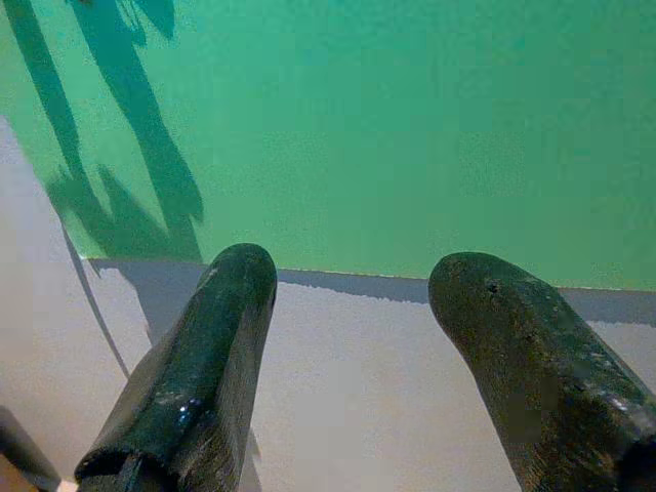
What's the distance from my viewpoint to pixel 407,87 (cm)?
19.0 cm.

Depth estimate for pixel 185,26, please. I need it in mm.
201 mm.

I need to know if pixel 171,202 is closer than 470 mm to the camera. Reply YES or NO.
YES.

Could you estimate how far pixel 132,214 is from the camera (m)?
0.281 m.

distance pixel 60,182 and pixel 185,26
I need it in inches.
6.0 in.

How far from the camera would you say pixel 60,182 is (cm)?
28.1 cm.

